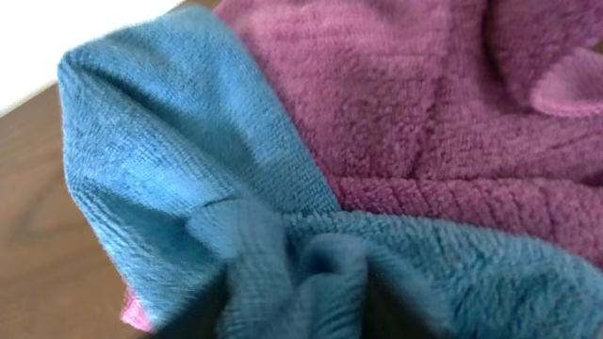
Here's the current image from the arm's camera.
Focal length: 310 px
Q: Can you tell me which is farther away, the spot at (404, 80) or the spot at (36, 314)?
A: The spot at (36, 314)
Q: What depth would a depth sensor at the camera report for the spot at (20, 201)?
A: Approximately 243 mm
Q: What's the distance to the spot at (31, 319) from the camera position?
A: Approximately 226 mm
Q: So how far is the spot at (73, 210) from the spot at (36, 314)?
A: Approximately 82 mm
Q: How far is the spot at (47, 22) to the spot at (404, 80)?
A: Approximately 269 mm
